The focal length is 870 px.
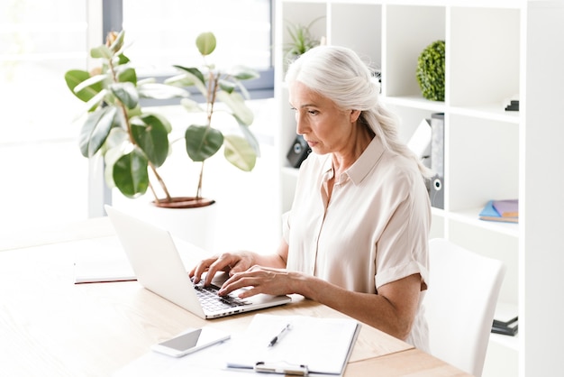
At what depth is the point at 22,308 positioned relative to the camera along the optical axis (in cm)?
205

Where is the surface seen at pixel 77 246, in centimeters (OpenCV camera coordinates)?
(-60, 17, 257)

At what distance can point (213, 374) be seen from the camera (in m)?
1.63

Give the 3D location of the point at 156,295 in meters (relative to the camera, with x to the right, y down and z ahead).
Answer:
(-0.31, 0.26, 2.15)

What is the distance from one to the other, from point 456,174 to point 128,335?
1649mm

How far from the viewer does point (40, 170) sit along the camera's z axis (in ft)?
14.9

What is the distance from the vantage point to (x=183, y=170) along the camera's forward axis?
5004 mm

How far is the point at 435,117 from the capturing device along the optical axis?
3.22 m

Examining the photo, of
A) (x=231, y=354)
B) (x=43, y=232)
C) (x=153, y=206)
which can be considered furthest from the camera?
(x=153, y=206)

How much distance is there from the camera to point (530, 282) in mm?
2768

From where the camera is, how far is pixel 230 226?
5.11m

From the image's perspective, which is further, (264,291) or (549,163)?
(549,163)

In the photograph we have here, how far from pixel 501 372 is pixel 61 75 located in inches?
103

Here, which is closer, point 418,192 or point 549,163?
point 418,192

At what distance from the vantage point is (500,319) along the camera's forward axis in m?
3.05

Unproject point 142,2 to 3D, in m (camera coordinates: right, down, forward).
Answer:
(-0.73, -0.98, 4.57)

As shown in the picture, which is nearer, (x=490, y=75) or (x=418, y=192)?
(x=418, y=192)

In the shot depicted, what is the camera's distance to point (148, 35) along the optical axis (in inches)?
182

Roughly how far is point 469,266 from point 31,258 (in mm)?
1210

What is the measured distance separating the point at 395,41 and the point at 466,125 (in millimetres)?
508

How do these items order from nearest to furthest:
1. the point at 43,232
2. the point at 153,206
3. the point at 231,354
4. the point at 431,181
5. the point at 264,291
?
the point at 231,354
the point at 264,291
the point at 43,232
the point at 431,181
the point at 153,206

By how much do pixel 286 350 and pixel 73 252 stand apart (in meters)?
1.01

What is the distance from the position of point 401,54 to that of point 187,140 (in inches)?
40.6
